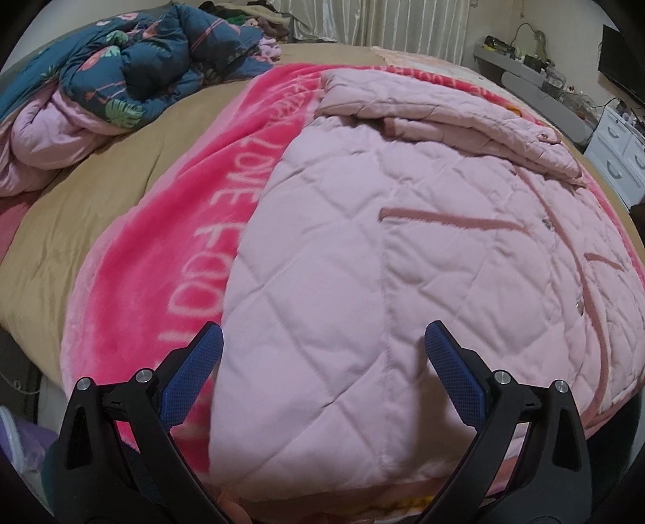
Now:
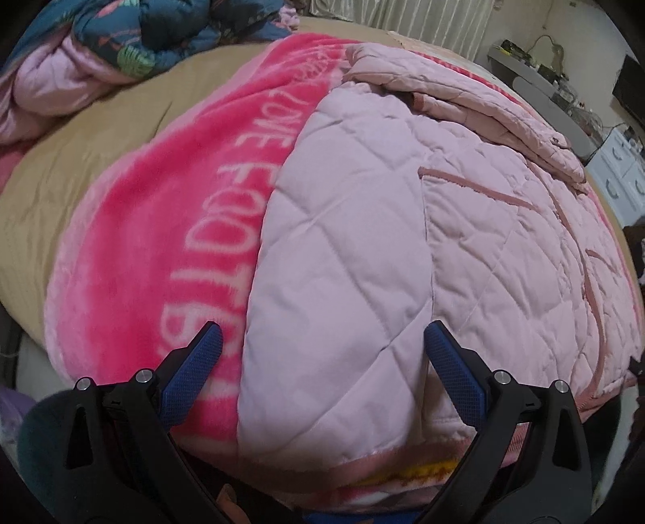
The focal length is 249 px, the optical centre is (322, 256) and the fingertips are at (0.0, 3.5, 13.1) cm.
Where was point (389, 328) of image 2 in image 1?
[331, 387]
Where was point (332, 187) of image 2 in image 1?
[283, 250]
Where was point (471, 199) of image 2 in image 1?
[434, 237]
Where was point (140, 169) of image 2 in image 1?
[128, 236]
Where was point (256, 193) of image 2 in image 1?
[226, 256]
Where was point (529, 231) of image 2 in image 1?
[507, 257]
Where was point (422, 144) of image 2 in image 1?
[390, 178]
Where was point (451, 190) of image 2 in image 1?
[413, 230]
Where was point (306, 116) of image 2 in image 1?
[275, 164]
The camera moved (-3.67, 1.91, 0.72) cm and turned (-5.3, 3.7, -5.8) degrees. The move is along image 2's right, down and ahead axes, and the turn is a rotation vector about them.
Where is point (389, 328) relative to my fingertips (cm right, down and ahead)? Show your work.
In image 1: (331, 387)
Lens distortion: noticeable, but triangulation still works here
With the camera's turn undone = (331, 387) rotated by (5.3, -3.7, 5.8) degrees = (303, 358)
Shift in x = 303 − 389 = -86 px
Pixels from centre = 303 − 322 = -19 px
Depth = (focal length × move right − pixels from centre × move ahead) ÷ shift = (249 × (-3.67) − (-19) × 0.72) ÷ (-86) = (-913.83 − (-13.68)) ÷ (-86) = -900.15 ÷ (-86) = 10.5 cm
Right of the camera ≈ 3.0 cm
Down from the camera ≈ 3.2 cm
From the fingertips = (right, down, depth) − fingertips = (3.0, 3.2, 10.5) − (0.0, 3.5, 13.1) = (3.0, -0.3, -2.6) cm
Between the fingers? maybe
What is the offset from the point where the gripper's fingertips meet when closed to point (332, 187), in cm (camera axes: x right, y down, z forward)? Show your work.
In image 1: (283, 250)
Lens distortion: small
With the camera's turn undone = (283, 250) rotated by (5.3, -3.7, 5.8) degrees = (268, 222)
Shift in x = 268 − 332 = -64 px
Pixels from centre = 268 − 322 = -54 px
Depth = (focal length × move right − pixels from centre × move ahead) ÷ shift = (249 × (-3.67) − (-54) × 0.72) ÷ (-64) = (-913.83 − (-38.88)) ÷ (-64) = -874.95 ÷ (-64) = 13.7 cm
Right of the camera = (x − centre x) × depth ÷ focal length = (332 − 322) × 13.7 ÷ 249 = 0.6 cm
Down from the camera = (y − centre y) × depth ÷ focal length = (187 − 256) × 13.7 ÷ 249 = -3.8 cm
From the fingertips = (right, down, depth) − fingertips = (0.6, -3.8, 13.7) − (0.0, 3.5, 13.1) = (0.6, -7.3, 0.6) cm
Between the fingers? no
